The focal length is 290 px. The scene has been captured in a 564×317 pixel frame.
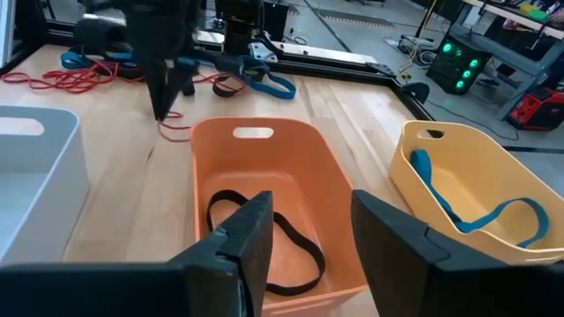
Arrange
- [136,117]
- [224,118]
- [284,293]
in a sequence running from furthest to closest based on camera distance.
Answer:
[136,117]
[224,118]
[284,293]

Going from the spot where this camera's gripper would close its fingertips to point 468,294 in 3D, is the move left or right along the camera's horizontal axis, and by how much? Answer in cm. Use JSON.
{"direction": "right", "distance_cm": 2.1}

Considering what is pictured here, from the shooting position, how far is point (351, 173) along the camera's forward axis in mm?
410

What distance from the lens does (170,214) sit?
0.299 meters

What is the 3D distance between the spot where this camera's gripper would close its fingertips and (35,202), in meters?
0.189

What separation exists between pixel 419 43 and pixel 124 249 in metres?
4.377

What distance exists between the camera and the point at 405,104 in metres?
0.621

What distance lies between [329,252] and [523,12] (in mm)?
3545

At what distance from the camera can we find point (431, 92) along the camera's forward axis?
3.048m

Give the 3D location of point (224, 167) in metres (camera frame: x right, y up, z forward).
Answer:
(-0.069, -0.012, 0.346)

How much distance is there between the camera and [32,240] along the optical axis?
18.7 centimetres

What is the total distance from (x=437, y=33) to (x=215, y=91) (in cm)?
483.3

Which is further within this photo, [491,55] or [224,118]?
[491,55]

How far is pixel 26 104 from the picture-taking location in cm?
38.6

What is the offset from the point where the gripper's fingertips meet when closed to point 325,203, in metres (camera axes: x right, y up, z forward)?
(0.037, -0.031, 0.196)

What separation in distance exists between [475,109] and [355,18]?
2489mm

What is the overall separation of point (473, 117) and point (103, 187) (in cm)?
323.1

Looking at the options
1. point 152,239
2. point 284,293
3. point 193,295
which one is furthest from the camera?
point 152,239

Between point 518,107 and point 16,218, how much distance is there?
3553 mm

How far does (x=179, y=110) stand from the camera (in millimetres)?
444

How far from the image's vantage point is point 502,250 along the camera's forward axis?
0.259m

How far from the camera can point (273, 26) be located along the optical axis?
2.336 m

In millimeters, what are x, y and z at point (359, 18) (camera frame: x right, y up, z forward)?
(1266, 2228, 4585)

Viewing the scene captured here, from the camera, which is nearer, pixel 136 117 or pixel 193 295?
pixel 193 295

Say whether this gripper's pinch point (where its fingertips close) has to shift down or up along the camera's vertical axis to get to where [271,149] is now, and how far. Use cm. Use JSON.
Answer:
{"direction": "up", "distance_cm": 2.8}

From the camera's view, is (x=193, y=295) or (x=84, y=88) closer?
(x=193, y=295)

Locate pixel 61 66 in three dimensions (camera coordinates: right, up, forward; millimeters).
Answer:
(-368, 152, 474)
